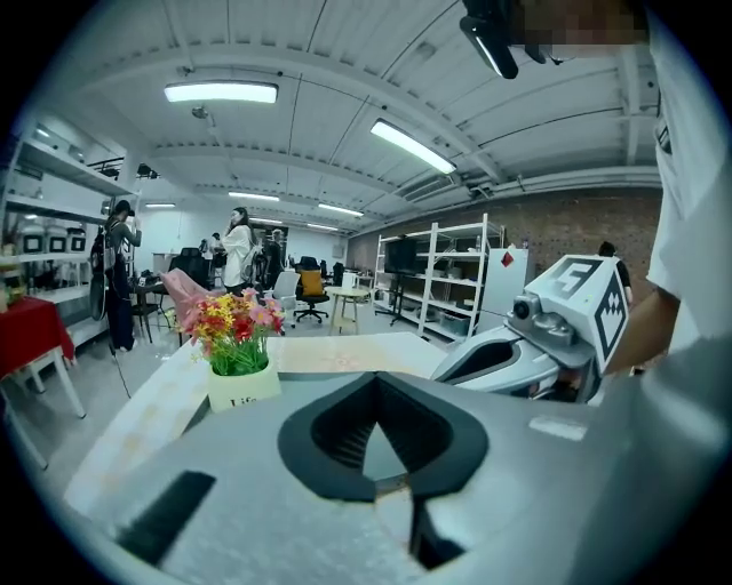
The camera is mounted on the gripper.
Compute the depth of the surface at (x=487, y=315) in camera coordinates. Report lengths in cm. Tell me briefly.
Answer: The z-distance from the camera to the surface at (x=487, y=315) is 176.9 cm.
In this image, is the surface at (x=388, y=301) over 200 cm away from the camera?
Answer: yes
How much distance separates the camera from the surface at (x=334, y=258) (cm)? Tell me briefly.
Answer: Measured from the camera, the surface at (x=334, y=258) is 500.0 cm away.
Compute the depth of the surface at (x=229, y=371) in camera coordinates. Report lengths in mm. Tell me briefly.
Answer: The surface at (x=229, y=371) is at a depth of 193 mm.
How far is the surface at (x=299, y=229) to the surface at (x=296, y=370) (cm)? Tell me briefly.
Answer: Going straight from the surface at (x=299, y=229) to the surface at (x=296, y=370) covers 500.4 cm.
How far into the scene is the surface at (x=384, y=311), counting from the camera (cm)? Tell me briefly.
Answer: The surface at (x=384, y=311) is at a depth of 355.6 cm.
